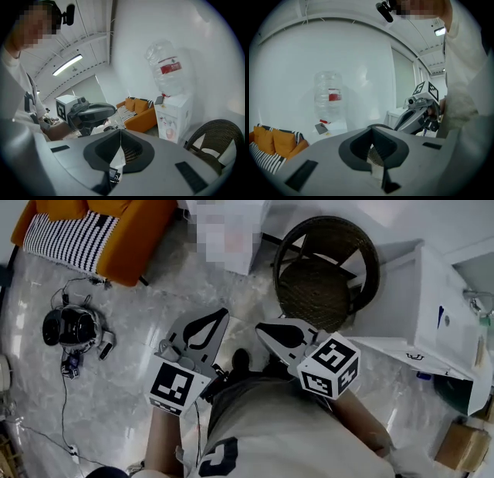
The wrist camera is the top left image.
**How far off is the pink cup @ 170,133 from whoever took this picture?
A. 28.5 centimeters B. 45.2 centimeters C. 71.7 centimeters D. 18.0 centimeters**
B

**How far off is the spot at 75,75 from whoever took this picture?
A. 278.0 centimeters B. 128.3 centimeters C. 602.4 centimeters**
A

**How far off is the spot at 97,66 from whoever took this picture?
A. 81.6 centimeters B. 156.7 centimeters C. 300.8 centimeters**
C

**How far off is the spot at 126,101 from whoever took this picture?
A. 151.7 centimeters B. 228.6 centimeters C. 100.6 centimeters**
B

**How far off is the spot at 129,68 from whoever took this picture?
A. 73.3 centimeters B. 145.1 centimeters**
B

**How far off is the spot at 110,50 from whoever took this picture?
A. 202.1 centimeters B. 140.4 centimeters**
A

